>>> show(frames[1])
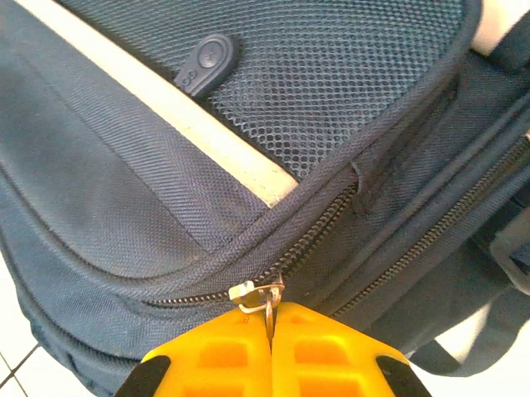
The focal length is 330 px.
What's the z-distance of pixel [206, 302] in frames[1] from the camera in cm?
8.7 centimetres

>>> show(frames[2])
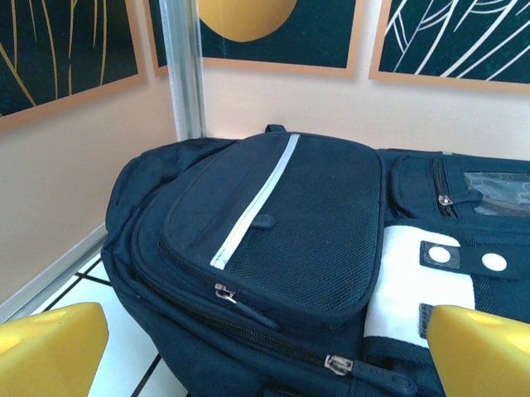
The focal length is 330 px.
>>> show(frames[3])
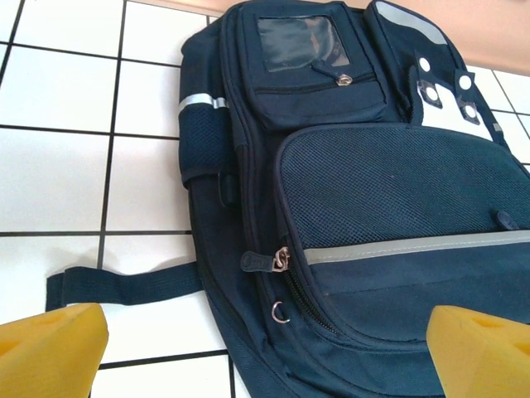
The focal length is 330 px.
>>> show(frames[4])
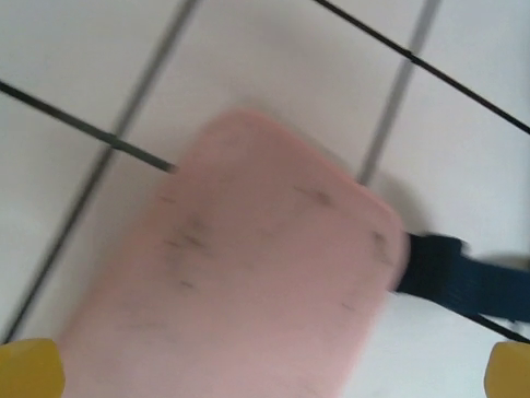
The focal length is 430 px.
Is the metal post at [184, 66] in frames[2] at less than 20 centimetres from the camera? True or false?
false

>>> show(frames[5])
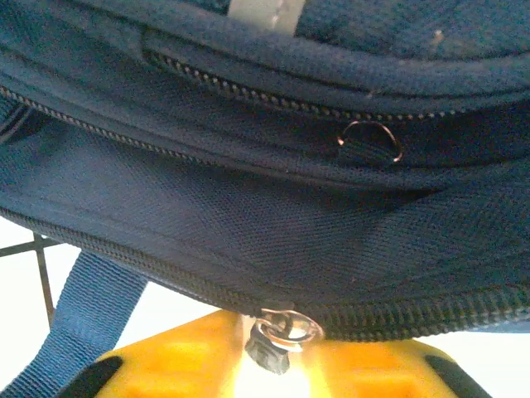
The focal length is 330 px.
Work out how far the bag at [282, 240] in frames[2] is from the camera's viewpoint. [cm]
23.0 centimetres

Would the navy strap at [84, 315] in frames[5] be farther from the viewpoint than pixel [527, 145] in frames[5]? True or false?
true

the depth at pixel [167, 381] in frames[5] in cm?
5.8 centimetres

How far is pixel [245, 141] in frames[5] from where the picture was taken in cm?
7.4 centimetres

